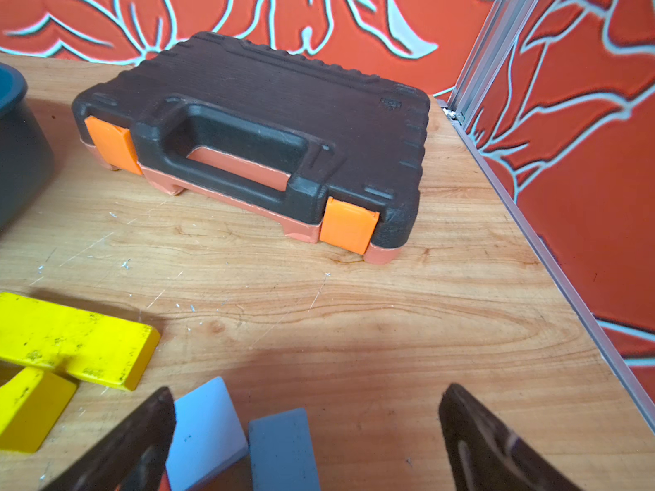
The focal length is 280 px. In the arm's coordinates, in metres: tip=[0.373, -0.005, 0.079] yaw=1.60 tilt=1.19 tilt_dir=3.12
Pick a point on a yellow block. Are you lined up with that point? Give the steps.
Yellow block: at (25, 331)
Spot straight below the gripper: (299, 430)
Error right in the image ≈ -0.149 m
Error up in the image ≈ 0.038 m
Image right, in the arm's axes = (cos(yaw), sin(yaw)) = (cos(1.60), sin(1.60)) = (-0.029, 1.000)
Image up, in the arm's axes = (-sin(yaw), cos(yaw)) = (-1.000, -0.029)
Move = error right × image right + error up × image up = -0.149 × (-0.029, 1.000) + 0.038 × (-1.000, -0.029) = (-0.034, -0.150) m
Target = tip + move = (0.373, -0.005) + (-0.034, -0.150) = (0.339, -0.155) m
Length of the move = √((-0.034)² + (-0.150)²) = 0.154 m
Lined up (within 0.02 m)? 0.154 ≥ 0.02, so no
